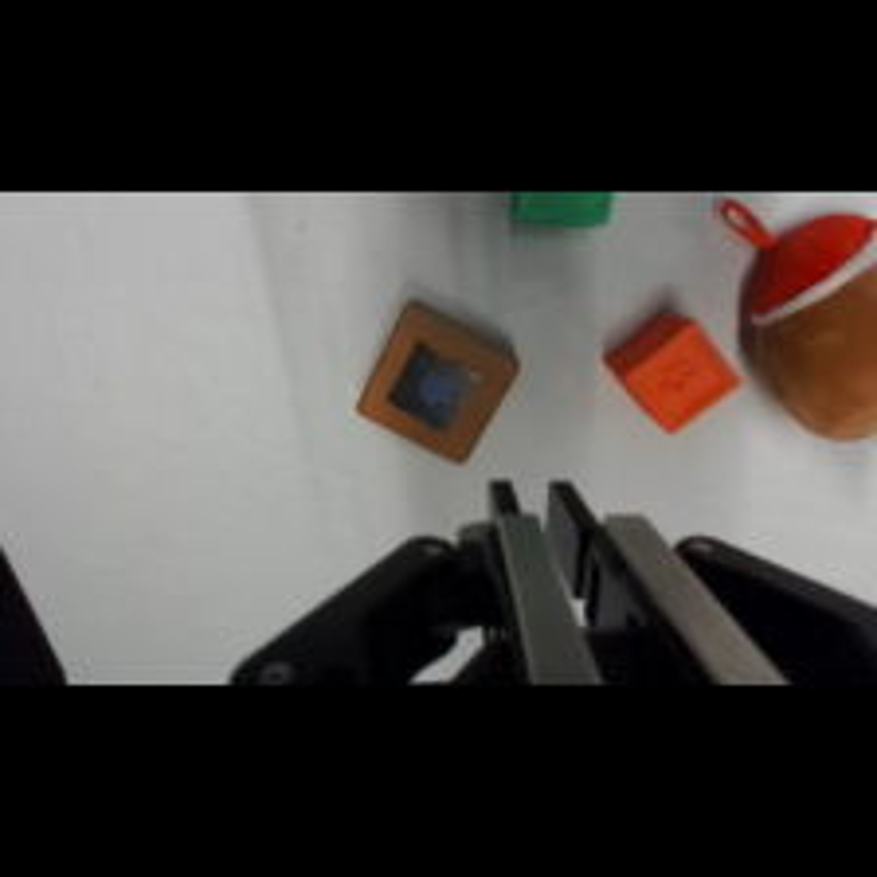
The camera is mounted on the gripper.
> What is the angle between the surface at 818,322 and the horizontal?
approximately 47 deg
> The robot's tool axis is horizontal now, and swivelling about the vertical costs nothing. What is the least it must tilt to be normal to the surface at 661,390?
approximately 88 deg
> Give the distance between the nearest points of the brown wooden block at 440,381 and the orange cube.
approximately 6.3 cm
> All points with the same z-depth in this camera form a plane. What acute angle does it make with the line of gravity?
approximately 70 deg
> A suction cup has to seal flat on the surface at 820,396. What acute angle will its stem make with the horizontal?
approximately 43 deg
